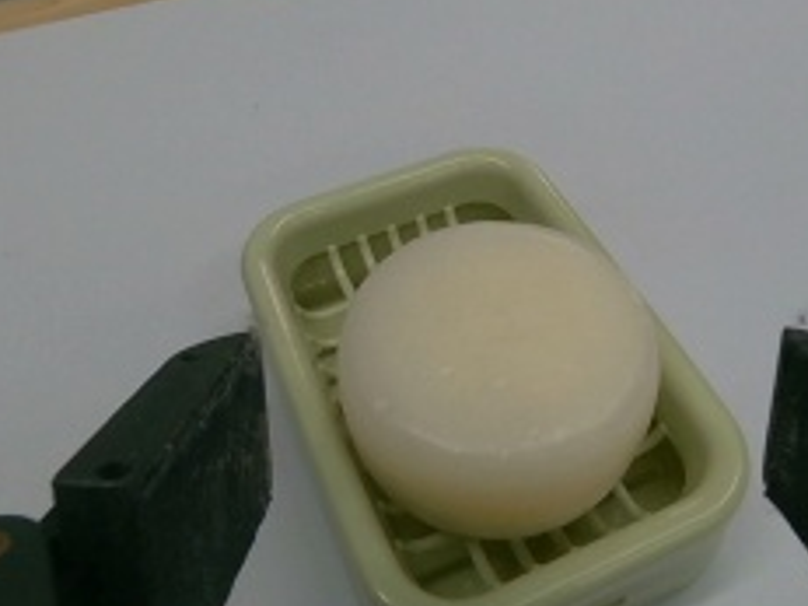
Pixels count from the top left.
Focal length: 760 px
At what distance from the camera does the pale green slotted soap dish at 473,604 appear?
14.0 cm
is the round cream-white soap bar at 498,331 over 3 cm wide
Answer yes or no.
yes
